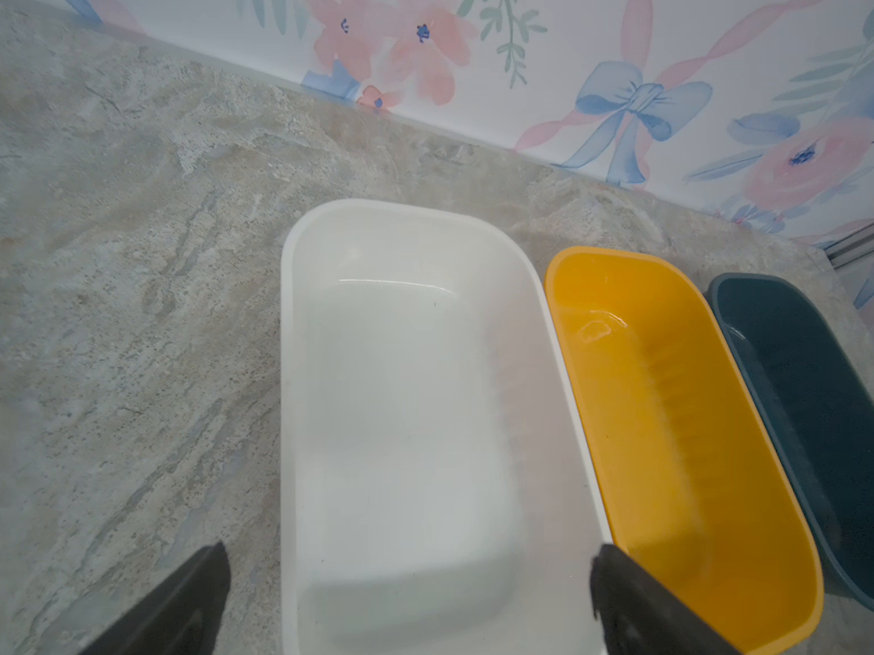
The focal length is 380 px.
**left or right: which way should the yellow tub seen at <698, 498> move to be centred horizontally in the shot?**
left

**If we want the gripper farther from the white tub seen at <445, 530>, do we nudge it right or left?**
left

